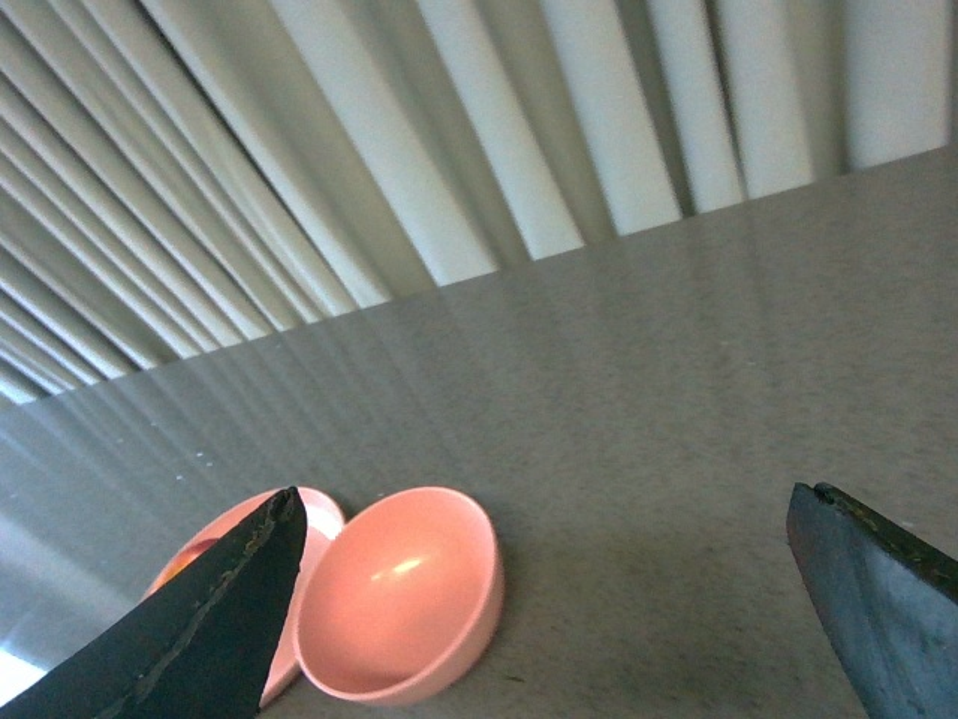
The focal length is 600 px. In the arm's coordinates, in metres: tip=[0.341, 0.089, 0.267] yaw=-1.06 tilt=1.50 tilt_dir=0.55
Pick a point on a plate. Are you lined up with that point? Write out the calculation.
Plate: pixel (318, 520)
Going straight down, the gripper lands: below the picture
Gap right in the picture: about -0.258 m
Gap up in the picture: about 0.260 m
Picture right, in the arm's axes = (cos(yaw), sin(yaw)) = (cos(-1.06), sin(-1.06)) = (0.489, -0.872)
Picture up, in the arm's axes = (-sin(yaw), cos(yaw)) = (0.872, 0.489)
Move = gap right * picture right + gap up * picture up = -0.258 * (0.489, -0.872) + 0.260 * (0.872, 0.489) = (0.101, 0.352) m
New position = tip + move = (0.341, 0.089) + (0.101, 0.352) = (0.442, 0.441) m
Distance to move = sqrt(0.101^2 + 0.352^2) = 0.366 m
Lined up (within 0.02 m)? 0.366 >= 0.02, so no
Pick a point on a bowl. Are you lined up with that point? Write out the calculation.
Bowl: pixel (397, 592)
Going straight down, the gripper lands: below the picture
Gap right in the picture: about -0.176 m
Gap up in the picture: about 0.175 m
Picture right, in the arm's axes = (cos(yaw), sin(yaw)) = (cos(-1.06), sin(-1.06)) = (0.489, -0.872)
Picture up, in the arm's axes = (-sin(yaw), cos(yaw)) = (0.872, 0.489)
Move = gap right * picture right + gap up * picture up = -0.176 * (0.489, -0.872) + 0.175 * (0.872, 0.489) = (0.067, 0.239) m
New position = tip + move = (0.341, 0.089) + (0.067, 0.239) = (0.408, 0.328) m
Distance to move = sqrt(0.067^2 + 0.239^2) = 0.248 m
Lined up (within 0.02 m)? 0.248 >= 0.02, so no
